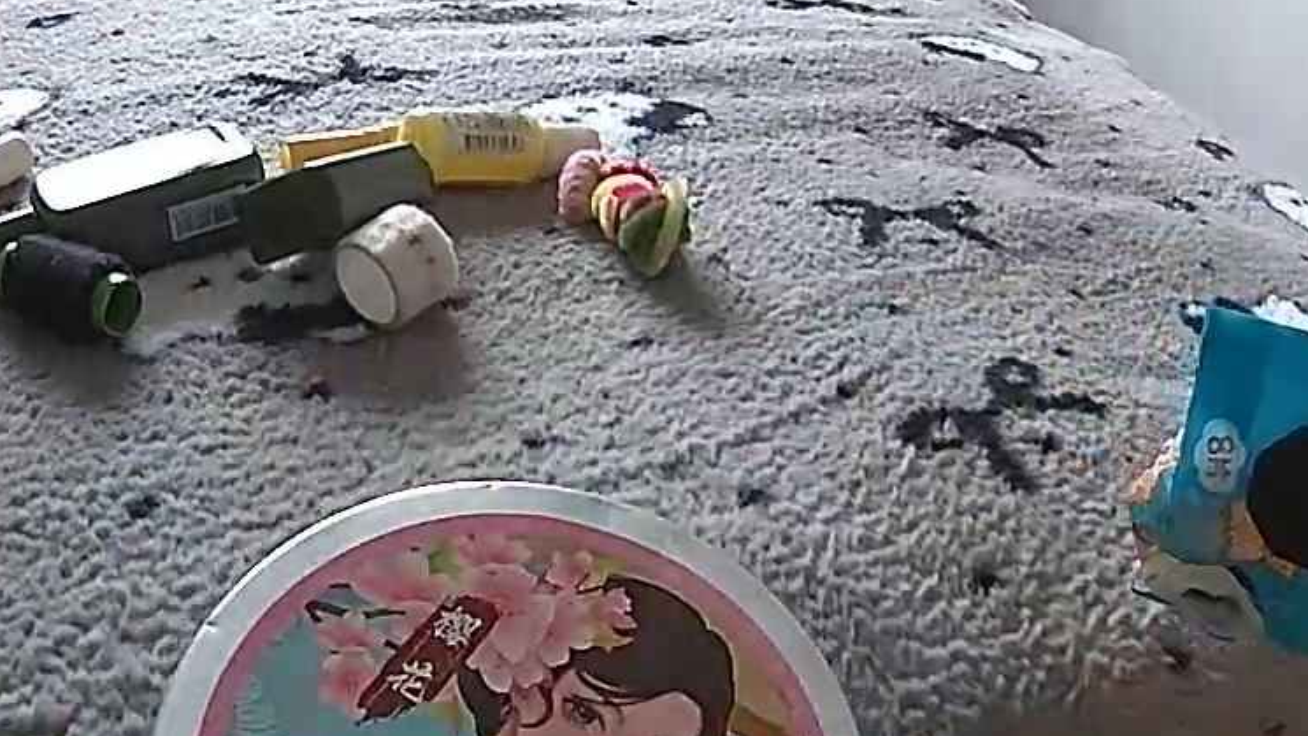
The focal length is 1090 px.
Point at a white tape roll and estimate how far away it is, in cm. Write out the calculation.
Position in the image: (402, 260)
Endpoints: (344, 297), (448, 235)
Apparent span = sqrt((448 - 344)**2 + (297 - 235)**2) = 121 px
Actual span ~ 3.8 cm
Depth = focal length * actual span / apparent span = 1090 * 3.8 / 121 = 34.2 cm
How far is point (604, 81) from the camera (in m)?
0.52
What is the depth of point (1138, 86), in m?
0.66
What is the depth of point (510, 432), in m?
0.30
